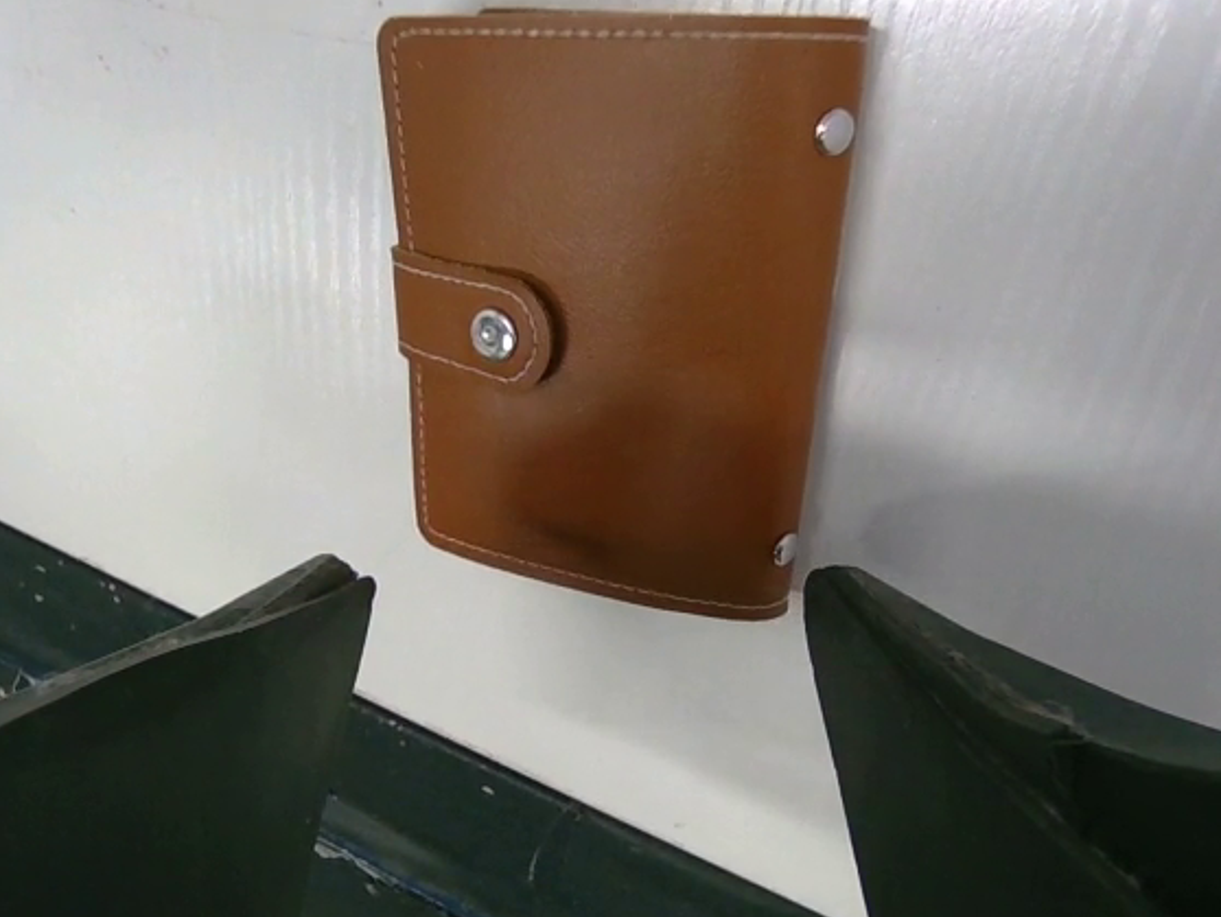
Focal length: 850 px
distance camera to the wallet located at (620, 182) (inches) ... 5.6
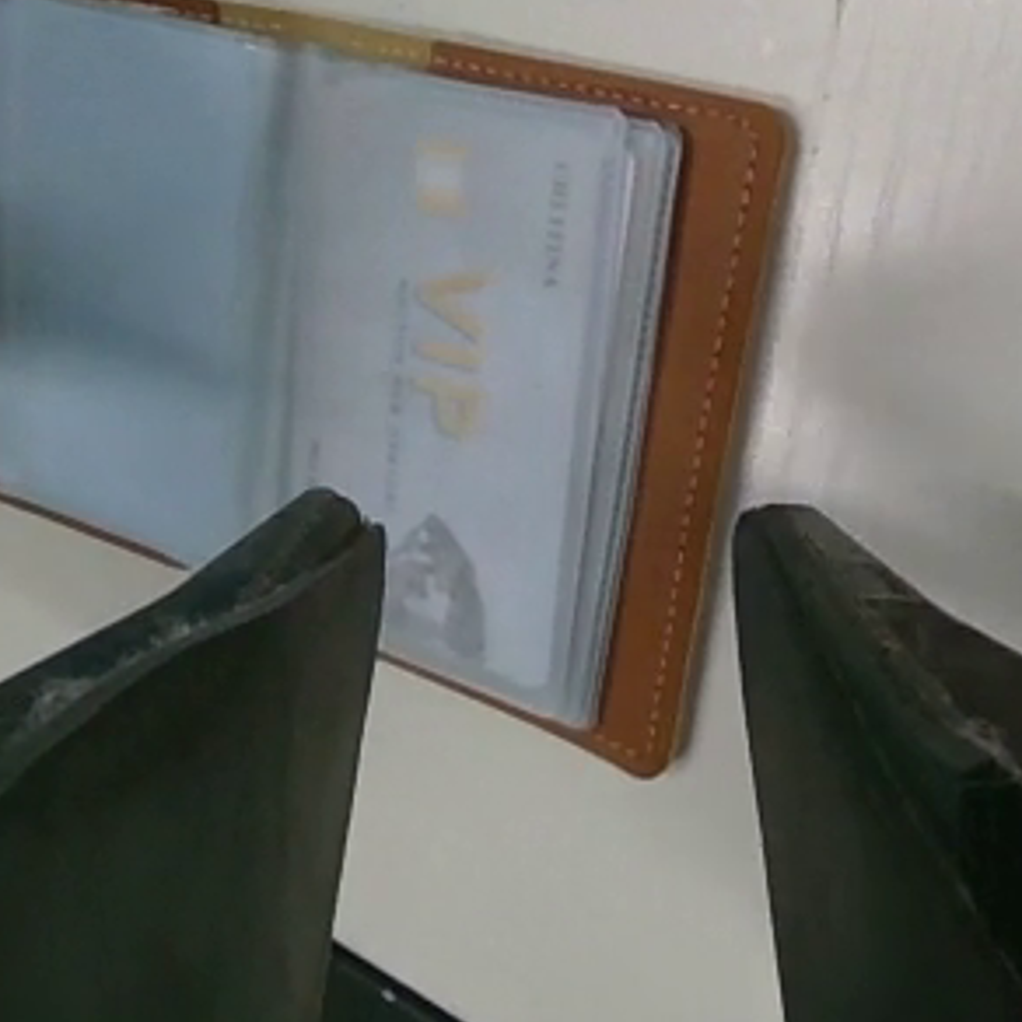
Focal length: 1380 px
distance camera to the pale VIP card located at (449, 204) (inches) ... 8.0
